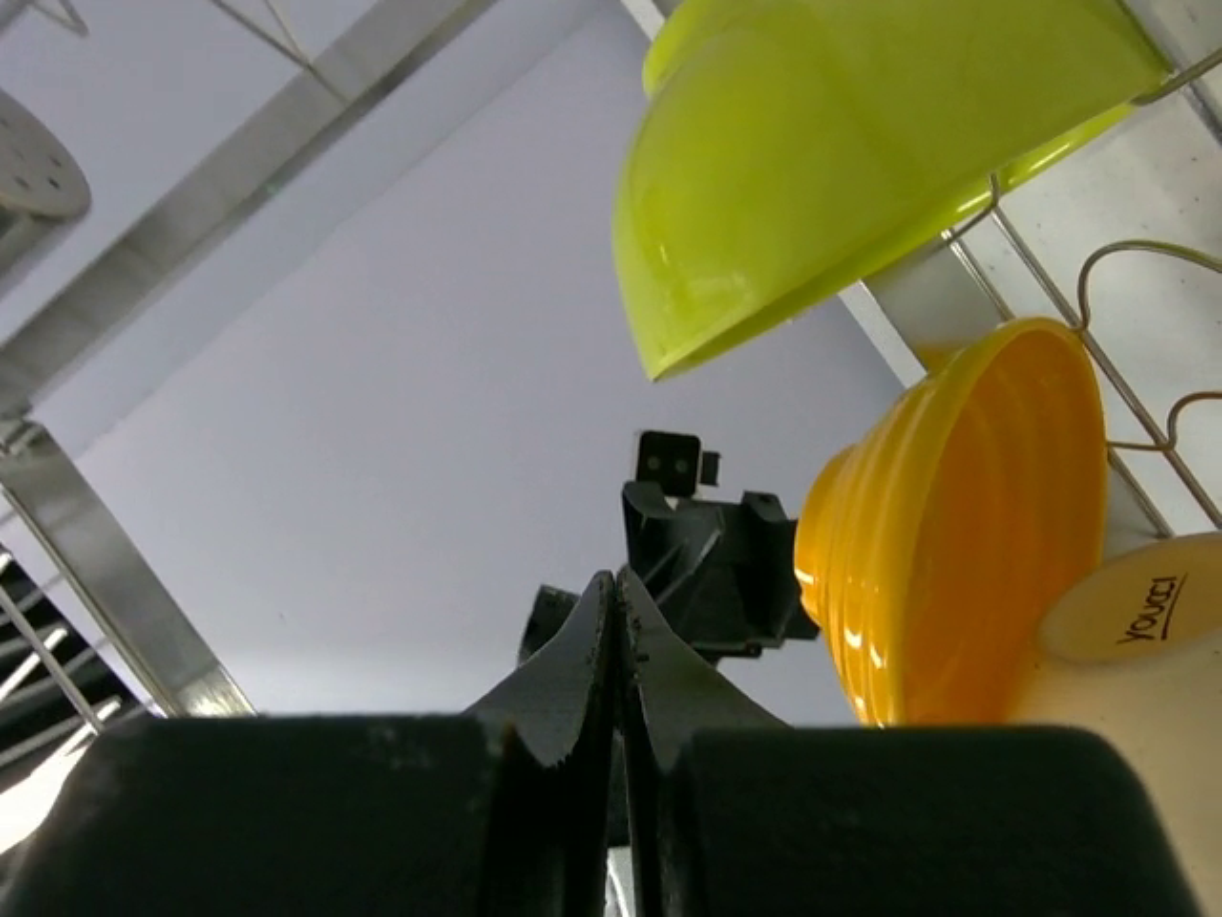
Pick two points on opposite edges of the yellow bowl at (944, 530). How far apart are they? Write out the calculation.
Physical span ≈ 10.7 cm
Edges: (849, 696), (1072, 333)
Span in pixels = √((1072 - 849)² + (696 - 333)²) = 426 px
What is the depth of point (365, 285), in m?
0.773
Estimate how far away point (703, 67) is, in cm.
14.4
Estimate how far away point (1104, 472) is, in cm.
22.6
